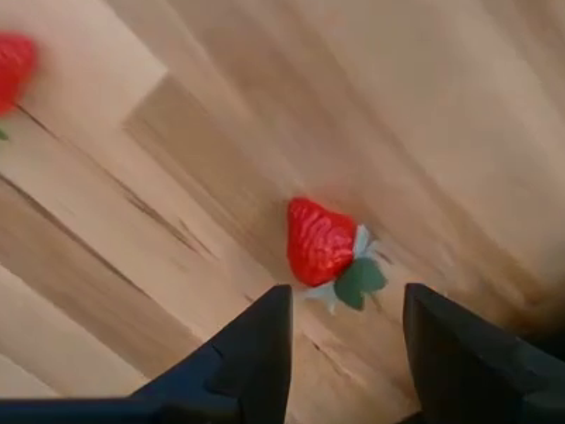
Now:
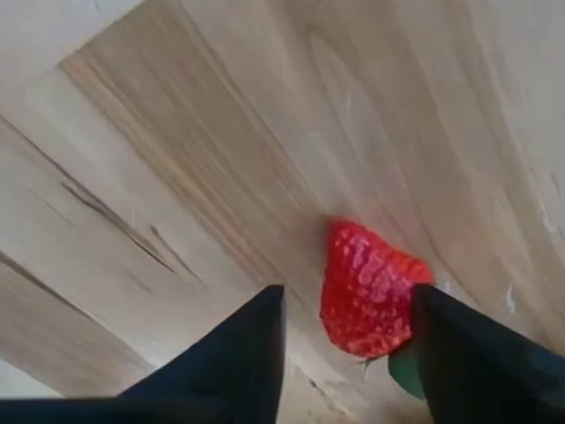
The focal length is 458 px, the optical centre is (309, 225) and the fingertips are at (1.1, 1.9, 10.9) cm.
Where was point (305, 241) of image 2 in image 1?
[275, 217]
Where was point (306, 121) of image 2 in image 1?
[261, 139]
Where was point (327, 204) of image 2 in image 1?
[288, 193]
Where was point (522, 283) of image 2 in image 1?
[449, 239]
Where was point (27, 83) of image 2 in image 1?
[105, 138]
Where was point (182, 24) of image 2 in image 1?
[181, 93]
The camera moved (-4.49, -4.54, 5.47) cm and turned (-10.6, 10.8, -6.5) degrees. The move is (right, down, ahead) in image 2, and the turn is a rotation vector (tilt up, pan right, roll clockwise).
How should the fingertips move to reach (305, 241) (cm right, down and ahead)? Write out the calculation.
Same point in image 1: (275, 217)
Lens distortion: small
Corrected for the turn = (275, 217) rotated by (10.6, -10.8, 6.5) degrees = (190, 120)
Parallax in y = 120 - 241 = -121 px
Pixels from centre = 120 - 225 = -105 px
Depth = (focal length · move down - pixels from centre · move ahead) / parallax = (458 · (-4.54) - (-105) · 5.47) / (-121) = (-2079.32 - (-574.35)) / (-121) = -1504.97 / (-121) = 12.4 cm
Right of the camera = (x - centre x) · depth / focal length = (305 - 309) · 12.4 / 458 = -0.1 cm
Down from the camera = (y - centre y) · depth / focal length = (241 - 225) · 12.4 / 458 = 0.4 cm
Offset = (right, down, depth) - fingertips = (-0.1, 0.4, 12.4) - (1.1, 1.9, 10.9) = (-1.2, -1.5, 1.5) cm
If I closed now, would that point be between the fingertips? no
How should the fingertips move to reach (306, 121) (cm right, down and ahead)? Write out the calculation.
Same point in image 1: (261, 139)
Lens distortion: small
Corrected for the turn = (261, 139) rotated by (10.6, -10.8, 6.5) degrees = (182, 31)
Parallax in x = 182 - 306 = -124 px
Pixels from centre = 182 - 309 = -127 px
Depth = (focal length · move right - pixels from centre · move ahead) / parallax = (458 · (-4.49) - (-127) · 5.47) / (-124) = (-2056.42 - (-694.69)) / (-124) = -1361.73 / (-124) = 11.0 cm
Right of the camera = (x - centre x) · depth / focal length = (306 - 309) · 11.0 / 458 = -0.1 cm
Down from the camera = (y - centre y) · depth / focal length = (121 - 225) · 11.0 / 458 = -2.5 cm
Offset = (right, down, depth) - fingertips = (-0.1, -2.5, 11.0) - (1.1, 1.9, 10.9) = (-1.2, -4.4, 0.1) cm
If I closed now, would that point be between the fingertips? no
